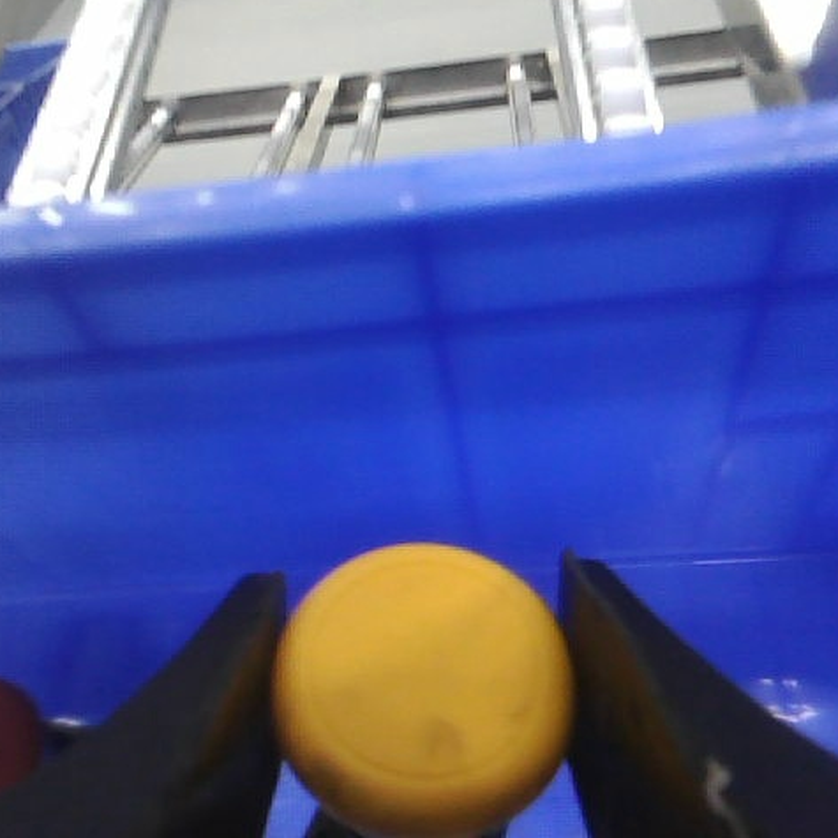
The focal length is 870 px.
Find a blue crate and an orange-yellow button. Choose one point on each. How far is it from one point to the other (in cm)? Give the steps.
Blue crate: at (680, 353), depth ≈ 19.1 cm
Orange-yellow button: at (424, 671), depth ≈ 9.8 cm
Offset across the image ≈ 7.1 cm
Depth offset = 19.1 - 9.8 = 9.3 cm
Distance = sqrt(offset across the image^2 + depth offset^2) = sqrt(7.1^2 + 9.3^2) = 11.7 cm
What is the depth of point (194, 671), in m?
0.087
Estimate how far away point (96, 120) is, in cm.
48.2
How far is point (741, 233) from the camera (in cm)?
16.4
